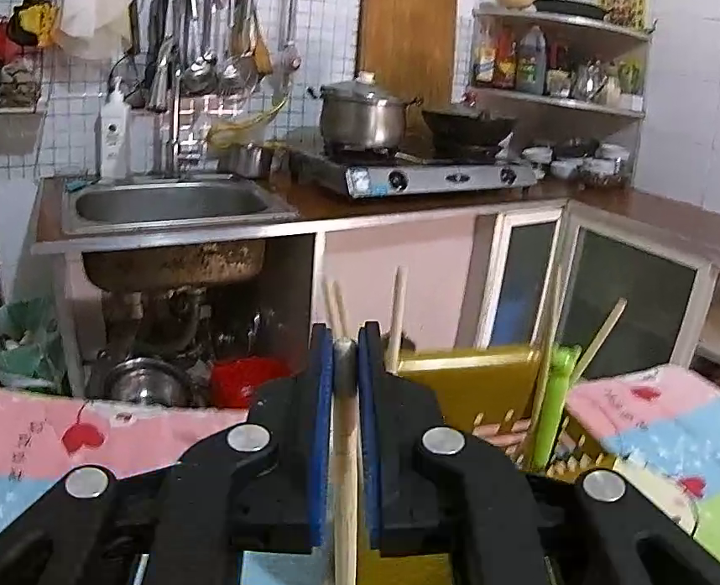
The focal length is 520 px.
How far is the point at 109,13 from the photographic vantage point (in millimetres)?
1060

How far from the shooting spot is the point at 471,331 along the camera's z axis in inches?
63.70

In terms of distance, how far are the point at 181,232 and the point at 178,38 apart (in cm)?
64.9

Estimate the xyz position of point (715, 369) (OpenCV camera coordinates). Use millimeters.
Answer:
(1111, 288, 1346)

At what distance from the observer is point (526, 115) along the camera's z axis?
6.815ft

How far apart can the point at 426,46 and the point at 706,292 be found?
1.28 meters

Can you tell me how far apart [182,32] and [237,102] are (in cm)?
28.4

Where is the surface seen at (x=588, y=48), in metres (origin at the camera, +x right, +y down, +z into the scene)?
(0.971, -0.981, 1.836)

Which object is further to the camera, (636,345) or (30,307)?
(636,345)

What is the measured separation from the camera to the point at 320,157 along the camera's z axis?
134.2cm

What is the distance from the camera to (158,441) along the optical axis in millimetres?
417

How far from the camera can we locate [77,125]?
4.135ft

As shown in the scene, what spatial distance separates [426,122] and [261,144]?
1.746 ft

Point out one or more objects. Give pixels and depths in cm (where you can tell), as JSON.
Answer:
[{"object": "pot", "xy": [362, 113], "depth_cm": 130.0}, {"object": "green utensil", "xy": [550, 400], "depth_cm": 32.4}, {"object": "pale wooden chopstick", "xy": [346, 560]}, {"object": "steel sink", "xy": [169, 201], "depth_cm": 119.4}, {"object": "yellow utensil holder", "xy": [462, 375], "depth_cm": 31.4}]

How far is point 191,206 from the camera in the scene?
1189mm

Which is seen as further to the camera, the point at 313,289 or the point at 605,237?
the point at 605,237

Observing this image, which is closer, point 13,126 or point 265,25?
point 13,126

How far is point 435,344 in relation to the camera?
1.61m
